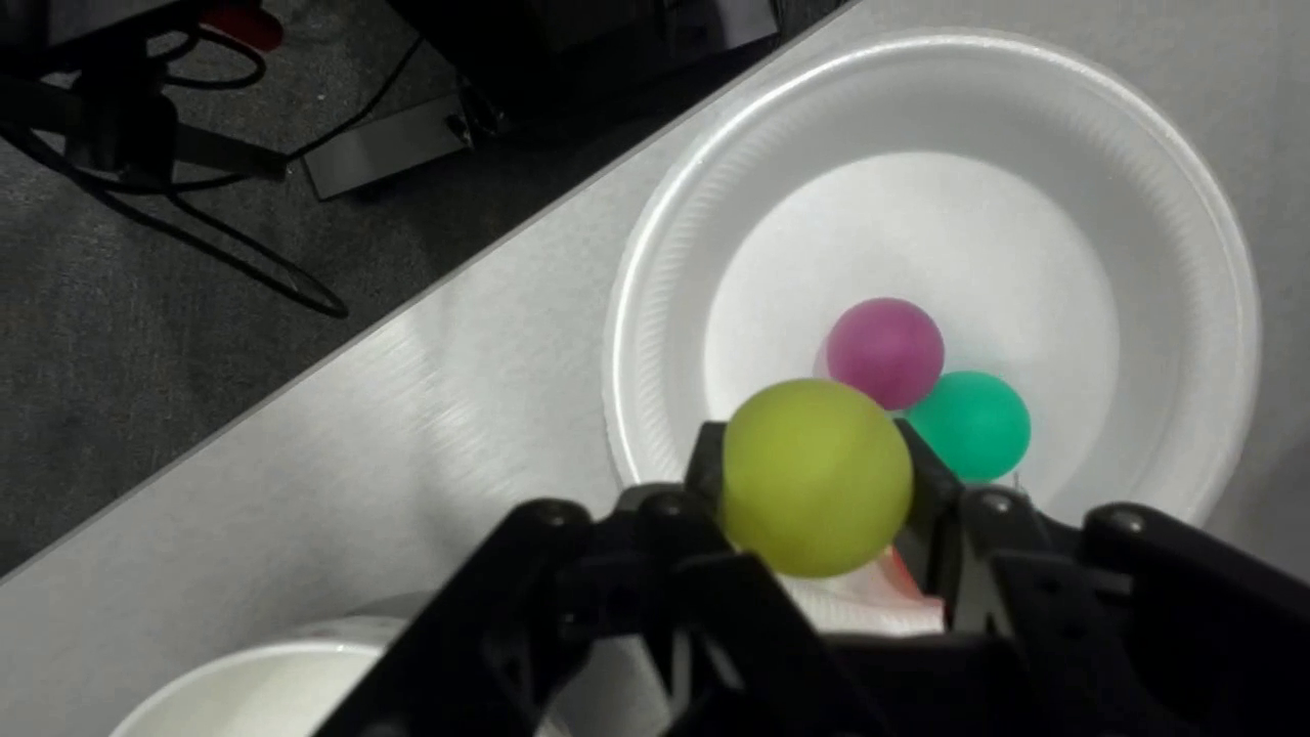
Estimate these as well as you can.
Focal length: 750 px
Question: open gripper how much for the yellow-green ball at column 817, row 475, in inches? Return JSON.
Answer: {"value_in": 1.5}

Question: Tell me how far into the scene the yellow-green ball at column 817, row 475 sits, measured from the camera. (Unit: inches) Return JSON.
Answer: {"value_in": 5.6}

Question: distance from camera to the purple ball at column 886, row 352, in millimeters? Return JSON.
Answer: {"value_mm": 249}

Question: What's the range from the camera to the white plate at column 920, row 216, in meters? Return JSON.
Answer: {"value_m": 0.276}

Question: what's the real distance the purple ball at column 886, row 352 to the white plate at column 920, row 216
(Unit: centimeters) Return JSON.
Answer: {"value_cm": 6.1}

